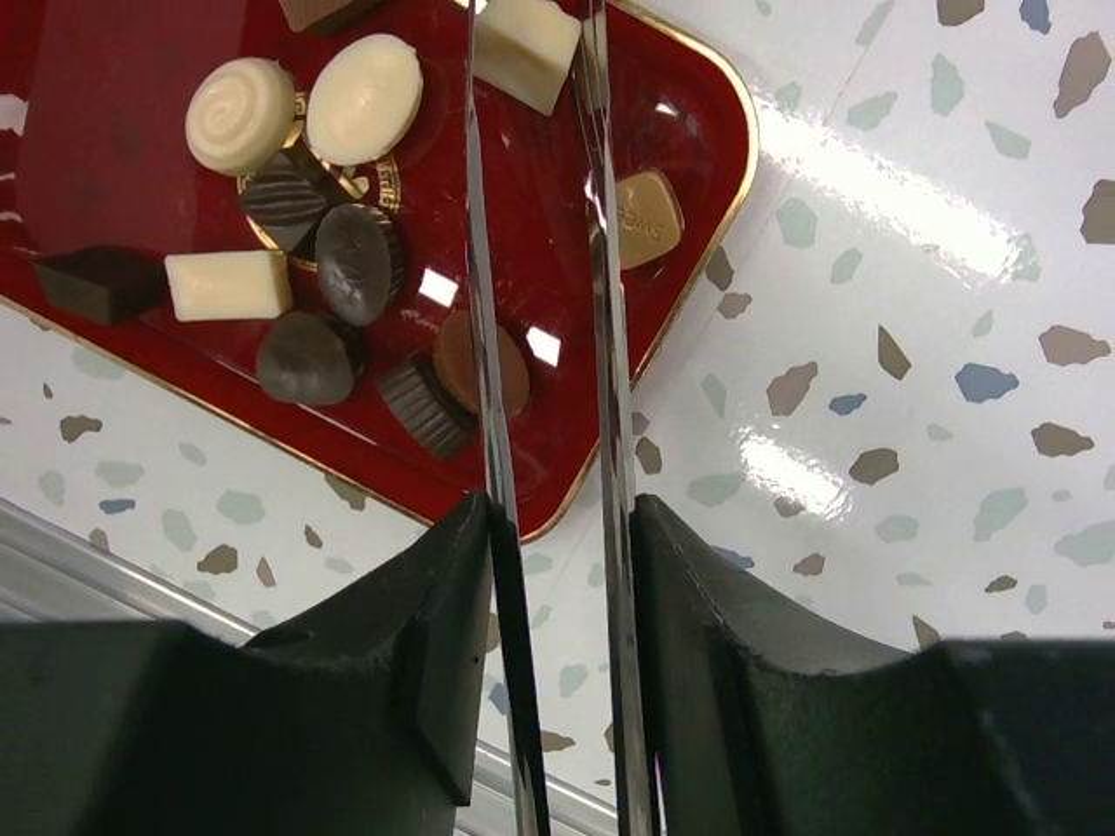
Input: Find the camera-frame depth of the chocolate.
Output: Around 20.7 centimetres.
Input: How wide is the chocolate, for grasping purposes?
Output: The chocolate: about 2.5 centimetres.
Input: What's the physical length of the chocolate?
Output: My estimate is 3.6 centimetres.
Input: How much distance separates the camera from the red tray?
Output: That's 22.0 centimetres.
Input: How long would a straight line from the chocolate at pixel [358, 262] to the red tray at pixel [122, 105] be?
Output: It's about 9.9 centimetres.
